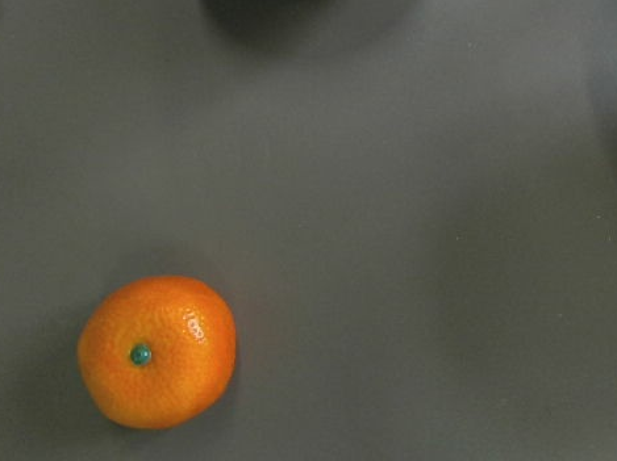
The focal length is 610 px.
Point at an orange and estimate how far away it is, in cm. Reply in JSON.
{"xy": [158, 342], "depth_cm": 27.6}
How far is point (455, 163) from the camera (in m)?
0.340
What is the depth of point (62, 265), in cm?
33.7
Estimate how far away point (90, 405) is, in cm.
32.4
